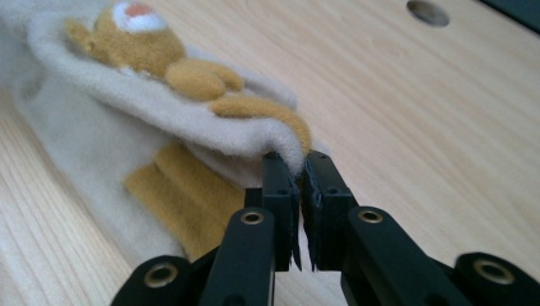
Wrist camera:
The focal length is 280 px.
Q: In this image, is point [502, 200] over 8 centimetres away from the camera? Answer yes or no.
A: Yes.
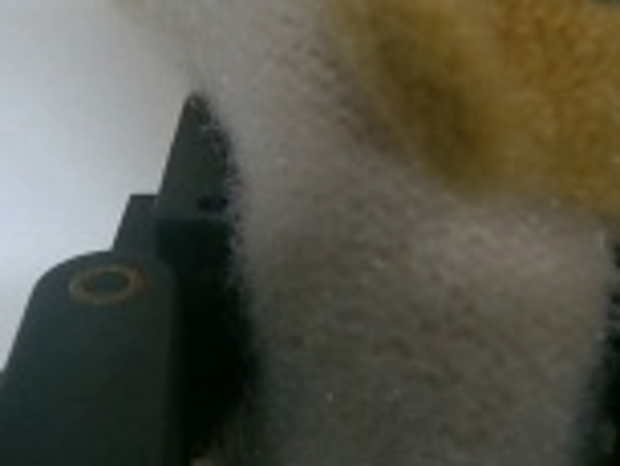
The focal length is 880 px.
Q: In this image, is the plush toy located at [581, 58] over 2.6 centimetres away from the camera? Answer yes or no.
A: Yes.
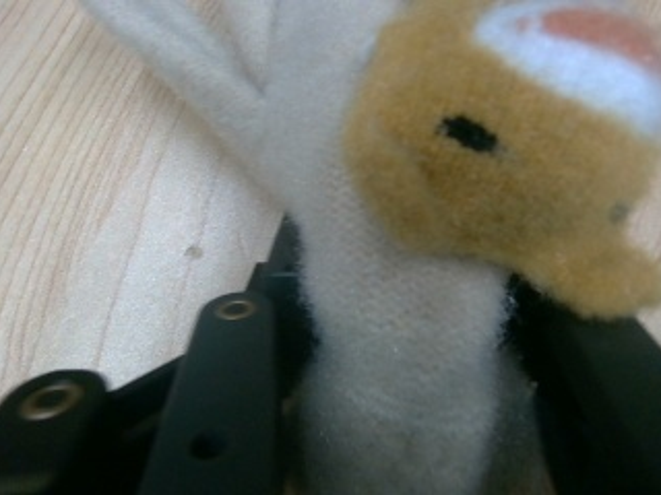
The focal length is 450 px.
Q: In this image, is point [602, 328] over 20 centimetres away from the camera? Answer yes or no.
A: No.
